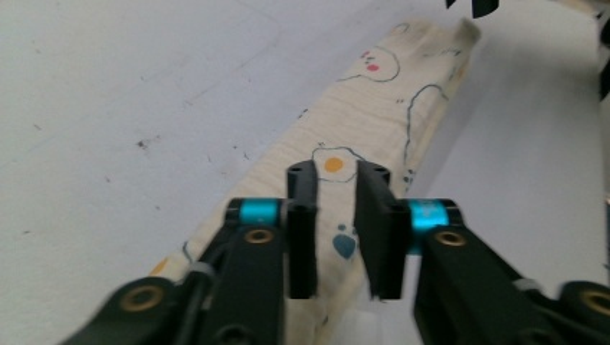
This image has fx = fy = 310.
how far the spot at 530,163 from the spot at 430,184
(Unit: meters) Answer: 0.087
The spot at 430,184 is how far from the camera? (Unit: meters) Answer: 0.193
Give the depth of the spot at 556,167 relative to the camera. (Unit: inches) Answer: 8.7
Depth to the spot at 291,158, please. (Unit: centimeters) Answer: 18.0
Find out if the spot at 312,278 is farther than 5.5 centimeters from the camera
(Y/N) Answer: Y.
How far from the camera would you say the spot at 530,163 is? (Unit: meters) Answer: 0.219
